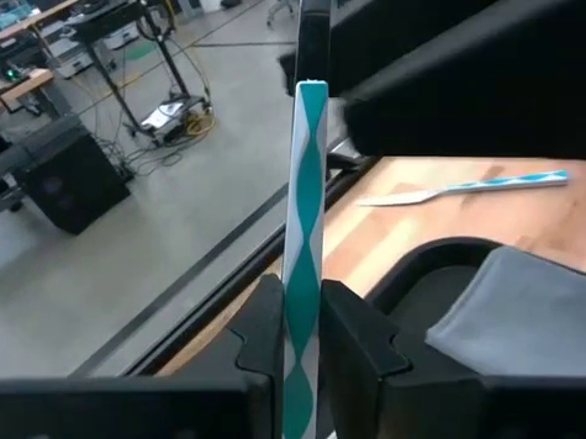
<question>Let me know the depth of the striped utensil seen at 471,185. Give it in inches. Leave out the unit.</question>
<answer>19.3</answer>
<question>Can you tell how far the teal-and-white striped handle seen at 306,146 is from the camera, in inches? Leave out the unit.</question>
<answer>3.7</answer>
<question>Tell me if the spot at pixel 72,58 is nearer to the camera than 120 inches. Return a boolean.</question>
<answer>False</answer>
<question>distance camera the spot at pixel 360,320
Give it in inches. Leave out the unit.</question>
<answer>3.1</answer>
<question>depth from camera for the napkin seen at 557,306
Give it in inches. Leave out the unit.</question>
<answer>13.4</answer>
